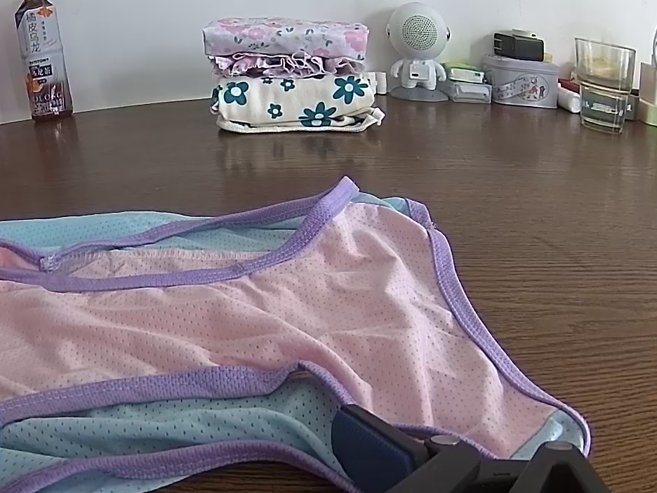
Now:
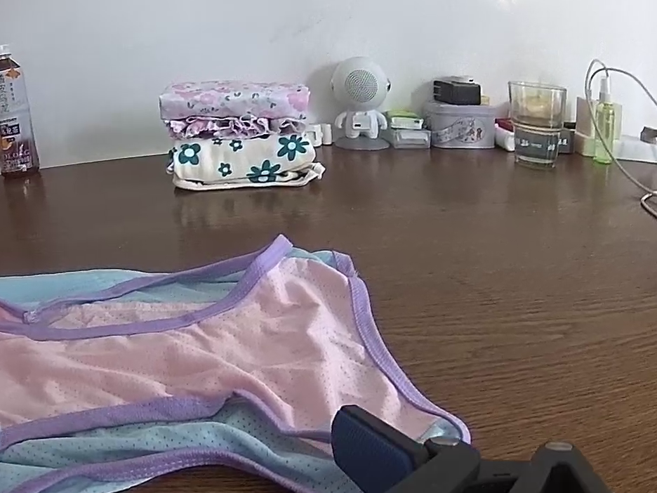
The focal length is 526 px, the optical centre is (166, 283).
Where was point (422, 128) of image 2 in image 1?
[482, 82]
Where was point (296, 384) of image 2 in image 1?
[376, 356]
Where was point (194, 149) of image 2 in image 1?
[241, 88]
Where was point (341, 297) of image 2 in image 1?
[419, 251]
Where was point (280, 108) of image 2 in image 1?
[336, 46]
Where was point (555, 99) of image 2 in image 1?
[623, 61]
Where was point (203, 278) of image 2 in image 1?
[255, 223]
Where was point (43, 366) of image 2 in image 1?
[58, 322]
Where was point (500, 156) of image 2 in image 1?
[563, 117]
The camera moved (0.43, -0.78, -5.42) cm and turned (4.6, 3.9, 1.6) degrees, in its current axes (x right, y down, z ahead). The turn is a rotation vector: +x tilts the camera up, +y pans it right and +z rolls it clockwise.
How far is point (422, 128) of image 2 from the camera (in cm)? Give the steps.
Match in image 1: (482, 82)
Lens distortion: too large to triangulate
Estimated depth ≈ 67.4 cm
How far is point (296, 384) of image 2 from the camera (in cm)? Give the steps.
Match in image 1: (376, 356)
Lens distortion: too large to triangulate
Estimated depth ≈ 23.2 cm
